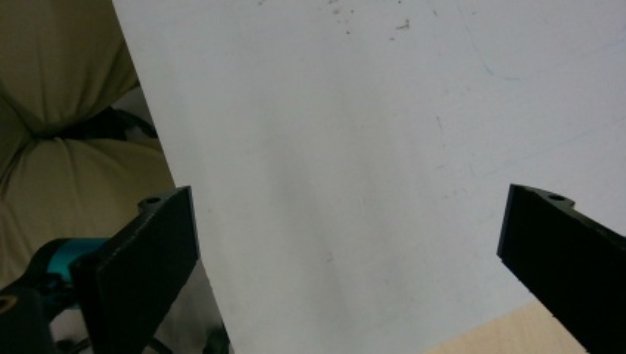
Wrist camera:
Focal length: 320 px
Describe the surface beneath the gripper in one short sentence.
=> It is a flat, whitish surface with scuffs and small dark marks.
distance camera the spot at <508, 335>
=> 277 millimeters
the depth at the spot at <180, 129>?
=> 270 millimeters
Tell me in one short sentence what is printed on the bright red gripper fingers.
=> The gripper fingers are black, not bright red, and no print is visible on them.
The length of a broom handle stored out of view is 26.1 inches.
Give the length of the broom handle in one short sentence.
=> The broom handle is 26.1 inches long.
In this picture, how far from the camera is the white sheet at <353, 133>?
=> 283 millimeters
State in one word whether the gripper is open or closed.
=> Open
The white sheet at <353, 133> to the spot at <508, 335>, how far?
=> 222 millimeters
